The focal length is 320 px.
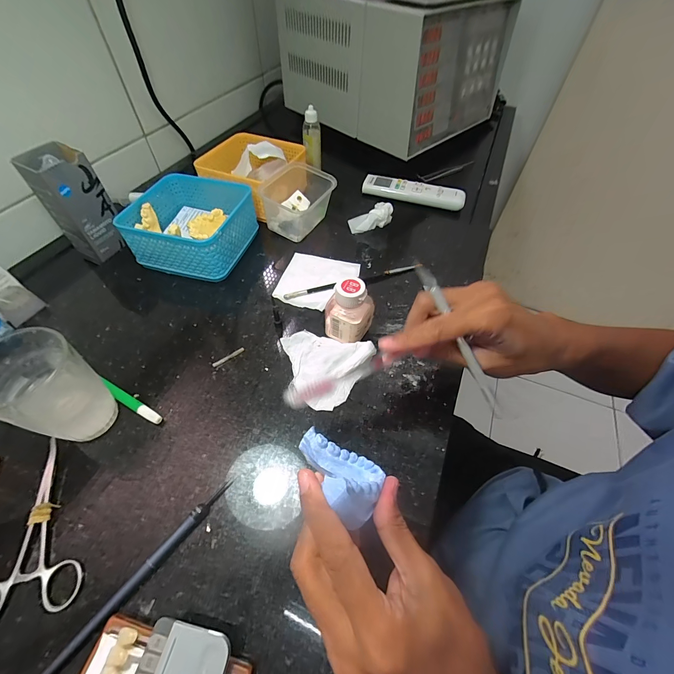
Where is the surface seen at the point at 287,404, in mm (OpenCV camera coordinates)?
(-48, 65, 305)

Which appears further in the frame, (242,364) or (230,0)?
(230,0)

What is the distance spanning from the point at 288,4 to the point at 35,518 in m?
0.816

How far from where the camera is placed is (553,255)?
1.369 meters

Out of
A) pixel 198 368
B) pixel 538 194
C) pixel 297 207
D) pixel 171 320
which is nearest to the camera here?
pixel 198 368

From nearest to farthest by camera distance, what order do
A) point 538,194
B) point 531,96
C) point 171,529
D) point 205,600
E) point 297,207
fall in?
point 205,600, point 171,529, point 297,207, point 531,96, point 538,194

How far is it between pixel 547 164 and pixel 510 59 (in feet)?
1.649

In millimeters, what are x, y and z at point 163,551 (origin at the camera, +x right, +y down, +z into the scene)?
(-125, 154, 227)

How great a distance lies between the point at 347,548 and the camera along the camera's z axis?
158 millimetres

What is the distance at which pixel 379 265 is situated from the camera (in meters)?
0.429

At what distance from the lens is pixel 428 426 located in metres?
0.295

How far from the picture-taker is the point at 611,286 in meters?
1.496

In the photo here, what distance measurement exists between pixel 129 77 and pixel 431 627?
736 mm

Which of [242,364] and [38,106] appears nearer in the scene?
[242,364]

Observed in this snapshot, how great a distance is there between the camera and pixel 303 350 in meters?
0.339

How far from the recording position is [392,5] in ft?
1.533

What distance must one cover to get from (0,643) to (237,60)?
1.281 meters

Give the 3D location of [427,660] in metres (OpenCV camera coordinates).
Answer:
(0.043, 0.156, 0.152)

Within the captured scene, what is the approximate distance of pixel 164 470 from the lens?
0.268 metres

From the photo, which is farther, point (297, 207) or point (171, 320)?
point (297, 207)

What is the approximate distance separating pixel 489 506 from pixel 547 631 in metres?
0.177

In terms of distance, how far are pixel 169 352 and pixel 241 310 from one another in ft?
0.298

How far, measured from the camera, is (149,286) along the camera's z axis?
15.54 inches
